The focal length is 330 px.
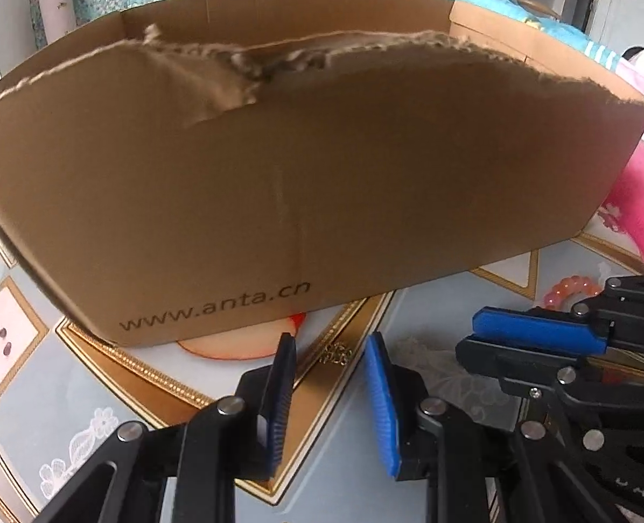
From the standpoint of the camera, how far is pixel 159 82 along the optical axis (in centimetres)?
5.2

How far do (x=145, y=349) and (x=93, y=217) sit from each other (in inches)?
3.08

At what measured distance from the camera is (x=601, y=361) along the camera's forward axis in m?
0.120

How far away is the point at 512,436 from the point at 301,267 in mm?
84

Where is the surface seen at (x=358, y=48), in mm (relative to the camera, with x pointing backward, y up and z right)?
(-59, 45, 8)

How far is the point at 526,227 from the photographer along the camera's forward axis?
5.66 inches

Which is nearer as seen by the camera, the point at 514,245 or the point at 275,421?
the point at 275,421

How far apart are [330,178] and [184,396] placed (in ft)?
0.328

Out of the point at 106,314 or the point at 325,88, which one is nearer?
the point at 325,88

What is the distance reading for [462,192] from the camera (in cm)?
10.7

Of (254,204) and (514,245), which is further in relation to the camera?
(514,245)

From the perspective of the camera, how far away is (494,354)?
0.359 feet

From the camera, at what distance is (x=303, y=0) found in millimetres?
204

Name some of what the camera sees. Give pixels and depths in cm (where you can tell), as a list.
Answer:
- glossy tablecloth (29, 387)
- torn cardboard box (272, 171): 7.9 cm
- orange-pink bead bracelet (571, 288)

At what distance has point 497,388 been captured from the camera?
120 mm

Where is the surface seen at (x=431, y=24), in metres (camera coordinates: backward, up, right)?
(-0.239, 0.221, 0.101)

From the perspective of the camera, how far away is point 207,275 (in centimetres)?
10.2
